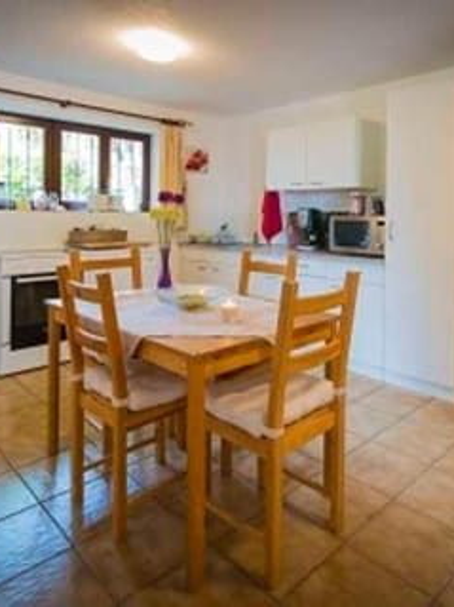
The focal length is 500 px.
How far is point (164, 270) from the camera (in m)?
2.582
